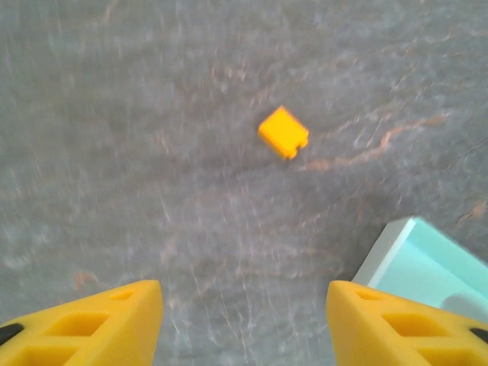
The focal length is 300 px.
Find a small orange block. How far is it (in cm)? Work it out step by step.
Position in the image: (284, 132)
Edges: (271, 146), (297, 120)
Apparent size = √((297 − 271)² + (146 − 120)²) = 37 px
Real size ≈ 3.6 cm
Depth = focal length × real size ÷ apparent size = 300 × 3.6 ÷ 37 = 29.2 cm
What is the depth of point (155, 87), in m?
0.31
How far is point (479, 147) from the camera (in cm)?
31.5
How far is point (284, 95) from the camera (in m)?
0.31
